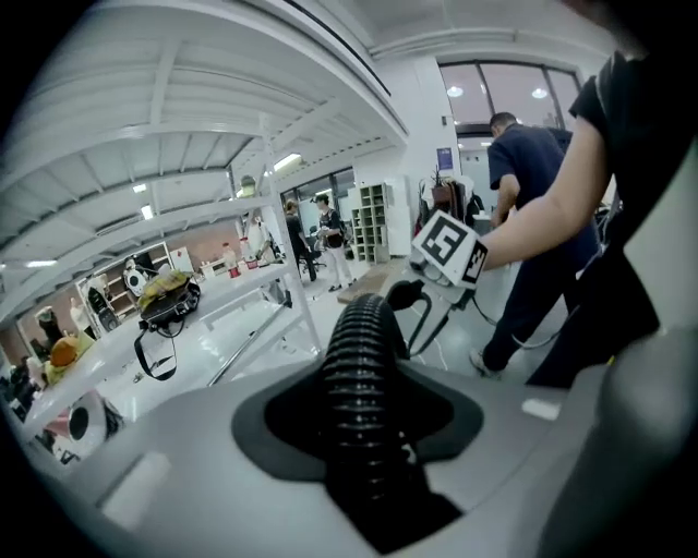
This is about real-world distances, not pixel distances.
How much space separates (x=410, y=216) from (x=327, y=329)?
8.673 ft

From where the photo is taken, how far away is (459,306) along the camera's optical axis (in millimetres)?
212

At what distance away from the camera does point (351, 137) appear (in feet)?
9.059

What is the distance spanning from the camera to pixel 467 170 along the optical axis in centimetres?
257.9

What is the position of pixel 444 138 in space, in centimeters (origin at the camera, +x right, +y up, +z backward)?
(176.8, 272.6, -235.8)

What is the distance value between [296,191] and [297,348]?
5208mm

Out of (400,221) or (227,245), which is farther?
(400,221)

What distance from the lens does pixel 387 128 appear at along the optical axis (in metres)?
2.023

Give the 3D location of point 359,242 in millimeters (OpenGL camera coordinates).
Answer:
(148, 881, -3897)

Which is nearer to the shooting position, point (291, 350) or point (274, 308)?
point (274, 308)

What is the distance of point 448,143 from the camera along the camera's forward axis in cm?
235.9

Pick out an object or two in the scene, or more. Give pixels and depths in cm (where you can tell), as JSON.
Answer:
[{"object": "black bag", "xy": [168, 300]}, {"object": "white bench", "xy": [235, 289], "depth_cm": 71.0}]

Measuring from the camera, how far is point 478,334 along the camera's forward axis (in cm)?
108.9

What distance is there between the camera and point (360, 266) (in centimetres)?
366.2

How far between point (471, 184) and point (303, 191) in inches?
183.14

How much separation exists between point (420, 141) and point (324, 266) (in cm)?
371.3

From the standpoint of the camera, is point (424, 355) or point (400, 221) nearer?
point (424, 355)

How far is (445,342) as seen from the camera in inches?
43.47
